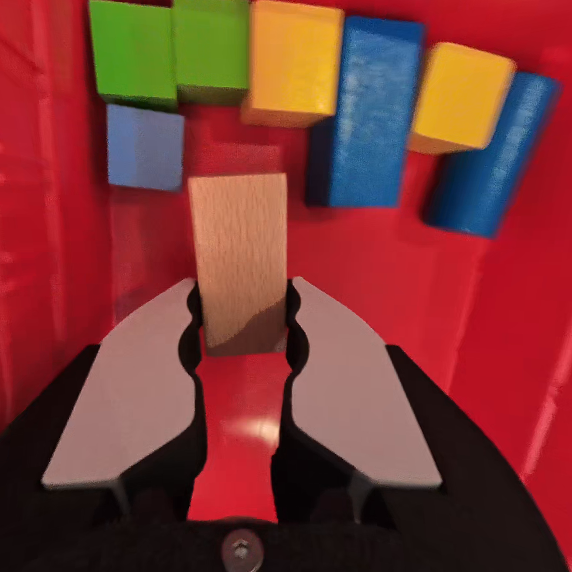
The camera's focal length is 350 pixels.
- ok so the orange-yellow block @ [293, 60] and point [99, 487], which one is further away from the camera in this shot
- the orange-yellow block @ [293, 60]
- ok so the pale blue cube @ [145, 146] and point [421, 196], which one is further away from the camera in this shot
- point [421, 196]
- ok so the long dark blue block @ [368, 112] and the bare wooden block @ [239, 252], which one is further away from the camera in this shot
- the long dark blue block
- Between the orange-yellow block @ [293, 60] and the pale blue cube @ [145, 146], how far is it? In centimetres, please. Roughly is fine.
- ~6cm
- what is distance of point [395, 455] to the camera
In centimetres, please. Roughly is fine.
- ~7cm
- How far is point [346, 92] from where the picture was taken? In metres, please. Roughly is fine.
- ~0.13m
